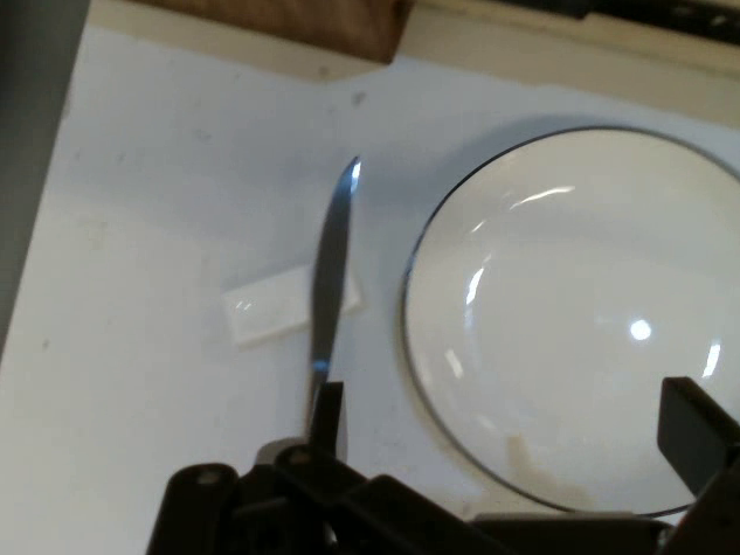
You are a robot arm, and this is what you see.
depth separation the spot at <657, 394> to the spot at <256, 196>	62 mm
depth separation the spot at <370, 518> to the spot at <57, 471>	289 mm
depth separation the spot at <474, 214> to the spot at <189, 35>	76 mm
the spot at <388, 42> depth (from camera)	383 mm
